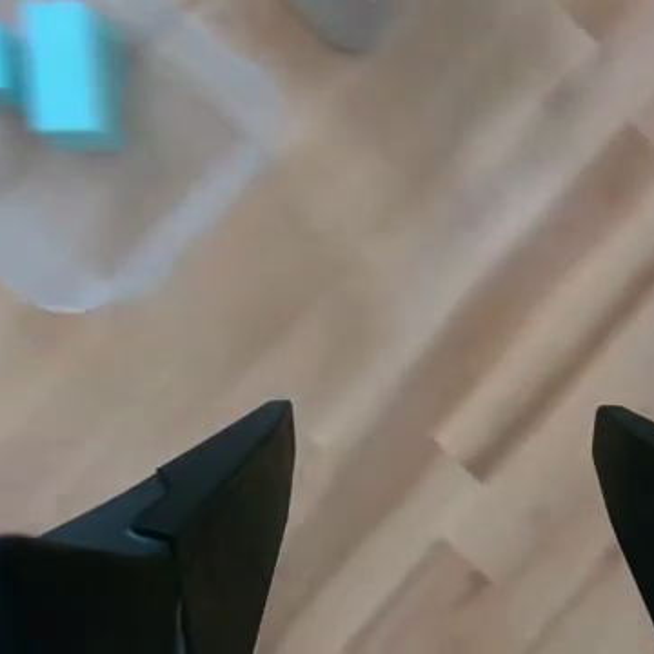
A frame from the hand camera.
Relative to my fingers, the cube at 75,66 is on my left.
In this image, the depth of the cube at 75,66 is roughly 26.9 centimeters.
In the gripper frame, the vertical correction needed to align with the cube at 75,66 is 7.9 centimeters up.
